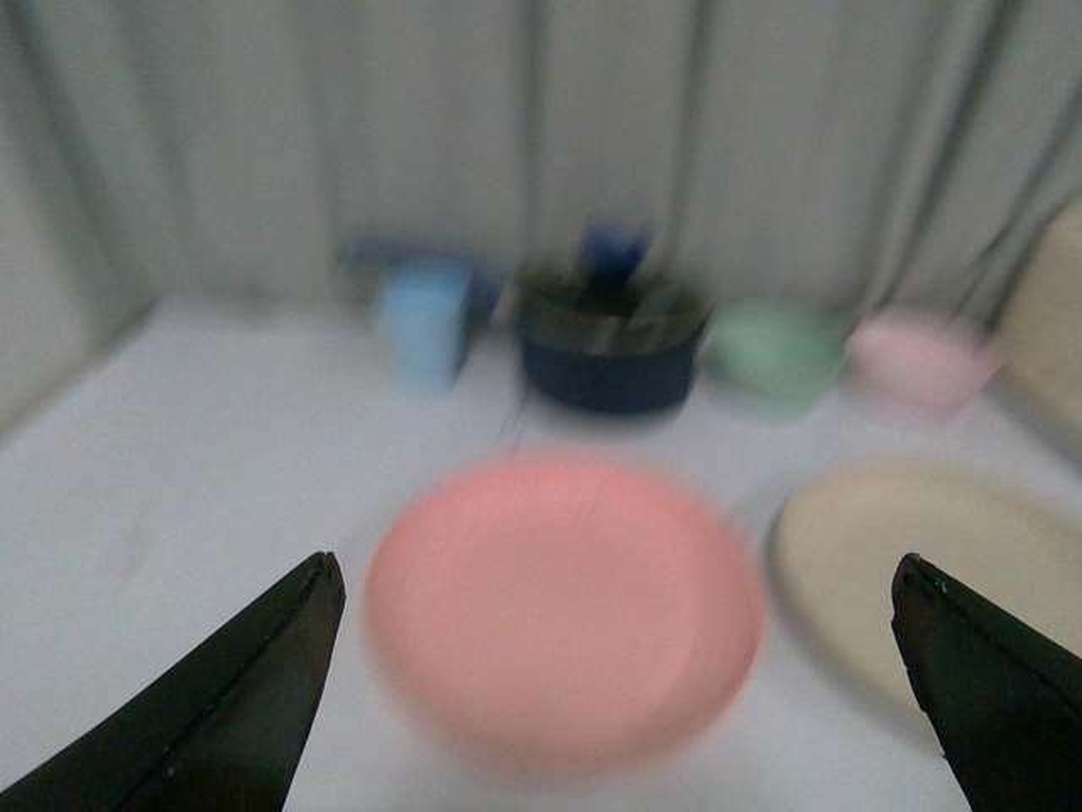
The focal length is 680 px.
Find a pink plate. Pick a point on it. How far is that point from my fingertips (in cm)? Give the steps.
Where the fingertips would meet: at (599, 558), depth ≈ 10.2 cm
Pink plate: at (565, 609), depth ≈ 36.4 cm
Forward = object depth - fingertip depth = 36.4 - 10.2 = 26.2 cm
Right of the fingertips ≈ 0.5 cm
Down from the fingertips ≈ 8.3 cm
Distance = √(forward² + right² + down²) = √(26.2² + 0.5² + 8.3²) = 27.5 cm
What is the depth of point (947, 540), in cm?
40.5
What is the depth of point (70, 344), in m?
0.57
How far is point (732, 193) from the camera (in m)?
0.59
